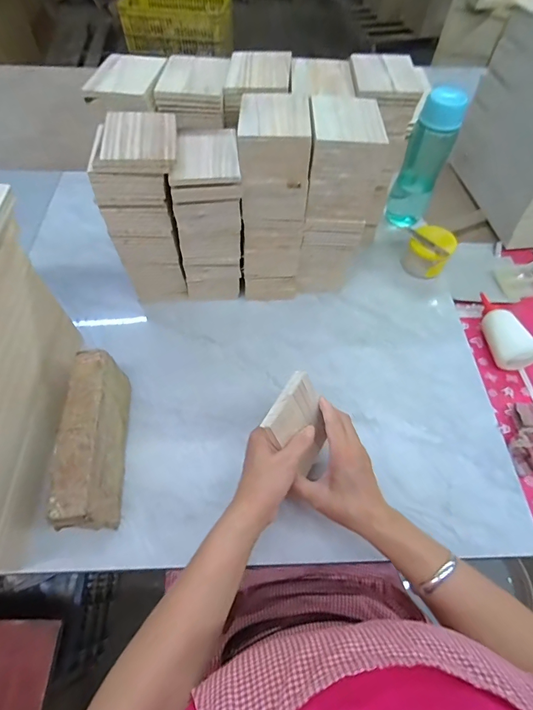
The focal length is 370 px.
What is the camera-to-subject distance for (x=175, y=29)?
2.162 metres

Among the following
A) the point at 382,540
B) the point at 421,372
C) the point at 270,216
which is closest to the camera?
the point at 382,540

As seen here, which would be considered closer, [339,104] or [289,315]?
[339,104]

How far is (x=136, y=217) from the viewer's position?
0.501 meters

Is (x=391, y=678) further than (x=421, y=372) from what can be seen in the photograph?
No

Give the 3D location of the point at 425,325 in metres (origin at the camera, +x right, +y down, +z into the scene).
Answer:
(0.279, -0.052, 0.645)

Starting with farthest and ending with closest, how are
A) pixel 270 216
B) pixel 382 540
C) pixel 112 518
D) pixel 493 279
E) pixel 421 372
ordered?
pixel 493 279 → pixel 421 372 → pixel 270 216 → pixel 112 518 → pixel 382 540

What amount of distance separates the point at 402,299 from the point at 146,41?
250.3cm

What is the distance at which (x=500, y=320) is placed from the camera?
2.049 feet

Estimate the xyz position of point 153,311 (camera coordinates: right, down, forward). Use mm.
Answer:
(-197, -75, 645)

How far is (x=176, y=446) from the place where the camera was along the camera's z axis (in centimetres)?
52.2

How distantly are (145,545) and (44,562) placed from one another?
118 millimetres

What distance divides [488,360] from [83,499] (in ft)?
2.086

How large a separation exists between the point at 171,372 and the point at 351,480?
1.057 feet

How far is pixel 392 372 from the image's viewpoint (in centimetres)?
59.9

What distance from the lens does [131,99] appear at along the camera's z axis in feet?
1.587

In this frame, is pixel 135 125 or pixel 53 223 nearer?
pixel 135 125

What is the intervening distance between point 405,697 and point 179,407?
1.391 ft

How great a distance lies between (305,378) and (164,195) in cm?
29.5

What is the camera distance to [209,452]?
20.55 inches

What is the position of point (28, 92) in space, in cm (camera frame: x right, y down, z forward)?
(-68.8, -76.1, 106.6)

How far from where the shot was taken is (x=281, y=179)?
0.475 meters

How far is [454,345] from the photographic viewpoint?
0.626 metres
